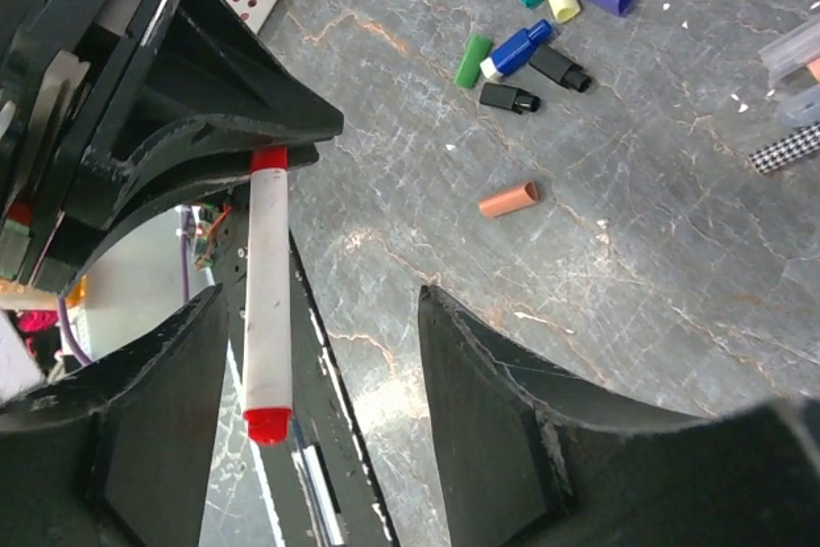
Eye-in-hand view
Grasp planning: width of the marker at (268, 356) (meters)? 0.012 meters
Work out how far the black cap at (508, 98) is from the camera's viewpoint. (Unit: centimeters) 30.9 centimeters
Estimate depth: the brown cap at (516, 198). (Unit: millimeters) 304 millimeters
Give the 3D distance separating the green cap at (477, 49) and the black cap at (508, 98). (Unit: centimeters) 4.1 centimeters
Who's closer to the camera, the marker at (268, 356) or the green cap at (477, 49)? The marker
